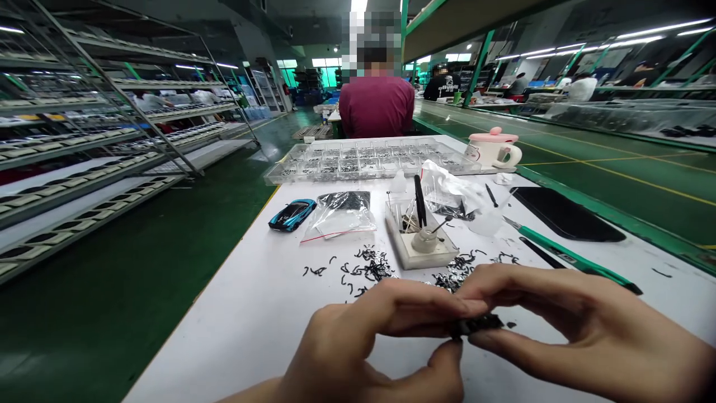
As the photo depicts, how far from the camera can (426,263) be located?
0.21 m

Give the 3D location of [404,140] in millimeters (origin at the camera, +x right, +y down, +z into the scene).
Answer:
(141, -285, 632)

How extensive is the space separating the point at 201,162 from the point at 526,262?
9.009 feet

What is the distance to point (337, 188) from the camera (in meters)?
0.41

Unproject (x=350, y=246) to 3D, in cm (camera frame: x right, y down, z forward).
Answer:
(-2.2, 8.8, 26.1)

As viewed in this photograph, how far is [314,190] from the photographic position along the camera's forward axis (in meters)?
0.41

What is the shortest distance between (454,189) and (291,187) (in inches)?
13.76

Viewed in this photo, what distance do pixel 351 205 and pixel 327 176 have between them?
0.506 feet

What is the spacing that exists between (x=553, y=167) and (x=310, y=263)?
2.283 feet

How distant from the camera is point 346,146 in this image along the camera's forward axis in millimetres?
631

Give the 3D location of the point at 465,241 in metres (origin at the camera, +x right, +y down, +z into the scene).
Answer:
(0.151, 0.080, 0.268)

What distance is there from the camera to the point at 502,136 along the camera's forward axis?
433 millimetres

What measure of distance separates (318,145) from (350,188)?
344 mm

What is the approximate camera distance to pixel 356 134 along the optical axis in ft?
3.49

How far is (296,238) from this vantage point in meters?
0.28

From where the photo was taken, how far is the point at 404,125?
3.366 feet

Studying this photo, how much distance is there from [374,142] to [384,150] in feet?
0.23

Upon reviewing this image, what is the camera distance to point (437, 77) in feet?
7.62
